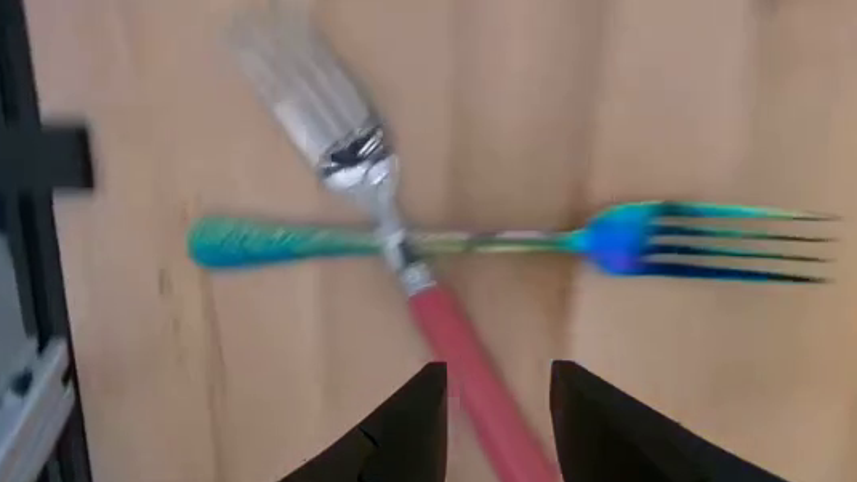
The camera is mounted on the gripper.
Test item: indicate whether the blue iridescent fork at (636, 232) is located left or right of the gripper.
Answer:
right
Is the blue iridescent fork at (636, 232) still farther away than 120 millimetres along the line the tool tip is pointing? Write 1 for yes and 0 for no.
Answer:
0
